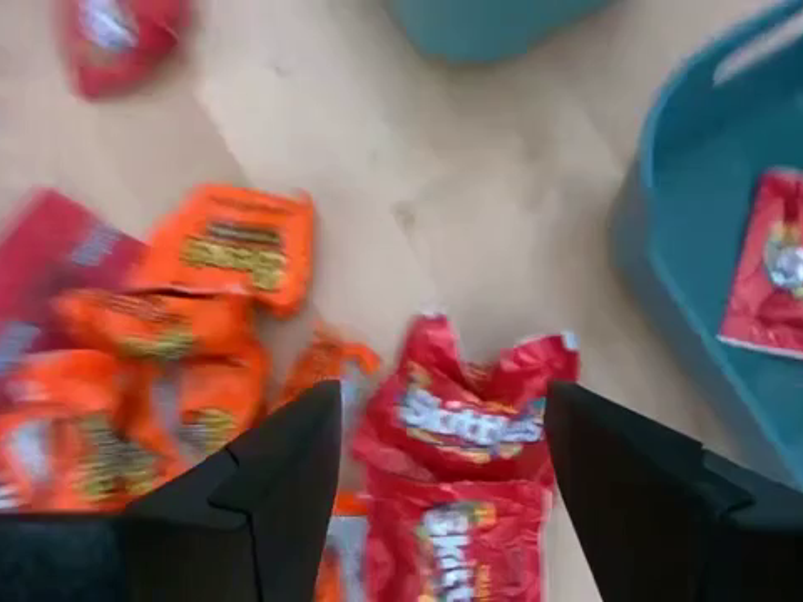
the orange packet at (235, 236) distance (gripper tips): 139 millimeters.
TCP line-up move for the red packet at (454, 532): Right 10 millimeters, down 91 millimeters.
tool tip to the red packet at (454, 532) along axis: 59 millimeters.
